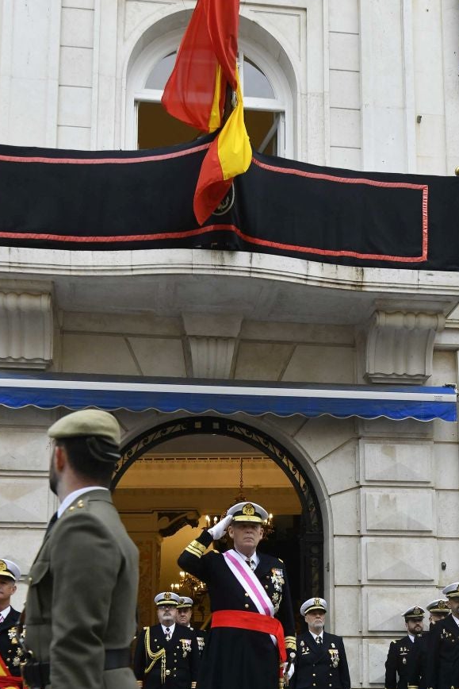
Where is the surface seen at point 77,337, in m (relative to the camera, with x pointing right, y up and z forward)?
(-1.57, 0.05, 11.12)

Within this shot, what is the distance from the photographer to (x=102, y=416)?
3353 millimetres

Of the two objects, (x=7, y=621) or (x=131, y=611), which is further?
(x=7, y=621)

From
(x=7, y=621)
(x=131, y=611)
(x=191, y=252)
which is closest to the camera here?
(x=131, y=611)

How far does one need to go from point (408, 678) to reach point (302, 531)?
2.20 meters

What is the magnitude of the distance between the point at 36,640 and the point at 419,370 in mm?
8464

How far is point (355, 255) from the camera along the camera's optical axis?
34.7ft

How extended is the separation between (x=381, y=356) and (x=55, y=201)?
3609 millimetres

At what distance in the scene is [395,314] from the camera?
10988 mm

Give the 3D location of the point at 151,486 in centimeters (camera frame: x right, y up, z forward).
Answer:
(-116, -213, 1576)

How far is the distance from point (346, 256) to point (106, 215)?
233cm

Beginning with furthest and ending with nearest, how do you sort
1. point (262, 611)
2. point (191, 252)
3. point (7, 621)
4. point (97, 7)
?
point (97, 7)
point (191, 252)
point (7, 621)
point (262, 611)

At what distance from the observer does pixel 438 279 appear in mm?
10623

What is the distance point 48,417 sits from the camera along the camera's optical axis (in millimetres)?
10759

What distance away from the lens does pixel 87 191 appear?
10420 millimetres

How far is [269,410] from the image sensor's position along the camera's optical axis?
35.2ft

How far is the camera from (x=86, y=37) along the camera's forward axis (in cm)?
1204

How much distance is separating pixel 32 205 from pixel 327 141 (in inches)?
137

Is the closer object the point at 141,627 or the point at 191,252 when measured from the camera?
the point at 191,252

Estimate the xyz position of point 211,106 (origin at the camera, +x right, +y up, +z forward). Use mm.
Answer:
(-161, 2174, 10337)

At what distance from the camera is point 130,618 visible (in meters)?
3.12

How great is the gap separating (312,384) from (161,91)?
3983 millimetres

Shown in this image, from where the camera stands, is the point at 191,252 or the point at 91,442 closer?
the point at 91,442
